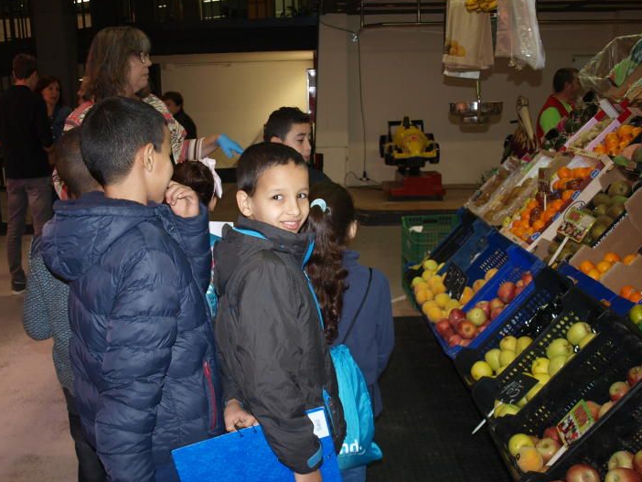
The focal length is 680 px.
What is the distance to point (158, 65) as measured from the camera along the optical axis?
44.5 ft

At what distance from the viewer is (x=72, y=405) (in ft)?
7.82

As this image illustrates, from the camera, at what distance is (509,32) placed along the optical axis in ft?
11.0

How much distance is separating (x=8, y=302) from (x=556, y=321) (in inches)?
189

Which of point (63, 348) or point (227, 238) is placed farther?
point (63, 348)

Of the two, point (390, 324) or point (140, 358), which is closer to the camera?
point (140, 358)

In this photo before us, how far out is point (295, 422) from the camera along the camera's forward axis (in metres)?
1.69

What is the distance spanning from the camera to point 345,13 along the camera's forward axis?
11.0m

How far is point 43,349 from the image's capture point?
189 inches

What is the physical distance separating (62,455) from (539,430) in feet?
7.62

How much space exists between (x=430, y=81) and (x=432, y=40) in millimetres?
675

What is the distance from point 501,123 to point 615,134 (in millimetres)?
7976

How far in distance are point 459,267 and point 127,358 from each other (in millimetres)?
3206

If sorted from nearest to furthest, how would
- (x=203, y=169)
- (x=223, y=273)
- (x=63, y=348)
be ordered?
(x=223, y=273) < (x=63, y=348) < (x=203, y=169)

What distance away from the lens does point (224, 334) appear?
6.11 ft

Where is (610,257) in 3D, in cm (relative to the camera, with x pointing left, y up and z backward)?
(-133, -8, -312)

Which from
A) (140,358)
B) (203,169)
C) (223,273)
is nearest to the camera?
(140,358)

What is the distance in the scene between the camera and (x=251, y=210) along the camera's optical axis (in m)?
1.96

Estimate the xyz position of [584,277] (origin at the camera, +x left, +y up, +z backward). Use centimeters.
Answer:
(-119, -17, -306)

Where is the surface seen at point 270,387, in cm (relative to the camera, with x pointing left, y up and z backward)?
(13, -37, -169)

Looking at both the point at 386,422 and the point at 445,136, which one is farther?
the point at 445,136

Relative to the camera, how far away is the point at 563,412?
2.58 meters

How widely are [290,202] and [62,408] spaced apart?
8.74ft
